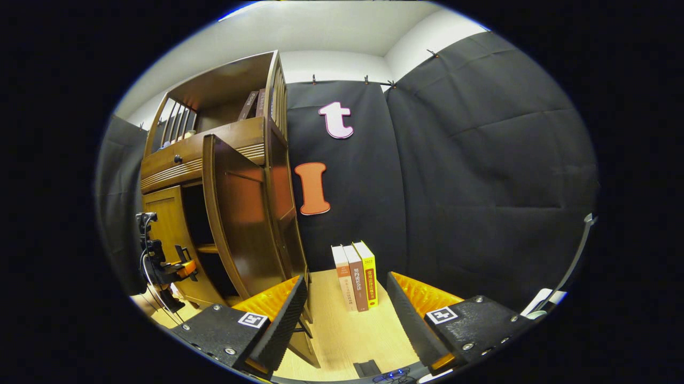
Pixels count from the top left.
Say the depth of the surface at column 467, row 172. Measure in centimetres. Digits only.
63.4

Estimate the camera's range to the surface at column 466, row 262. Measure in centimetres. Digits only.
62.7

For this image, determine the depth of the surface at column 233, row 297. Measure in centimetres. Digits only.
50.2

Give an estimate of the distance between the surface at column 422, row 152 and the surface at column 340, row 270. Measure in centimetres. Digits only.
85.3

